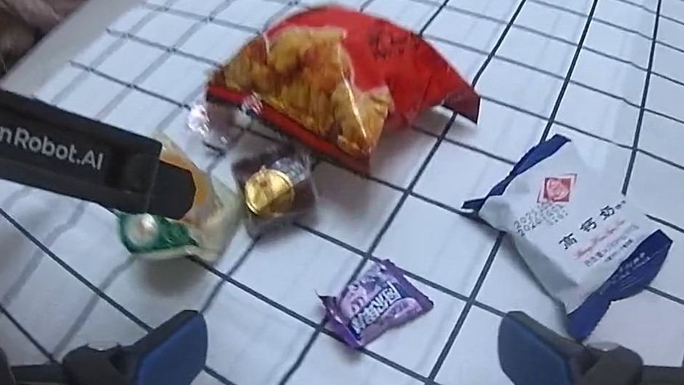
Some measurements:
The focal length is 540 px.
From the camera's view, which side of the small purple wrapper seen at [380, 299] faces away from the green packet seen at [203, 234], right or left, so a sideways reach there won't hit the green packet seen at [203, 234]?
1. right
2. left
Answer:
1.
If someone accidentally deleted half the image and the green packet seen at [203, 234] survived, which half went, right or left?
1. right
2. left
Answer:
1.
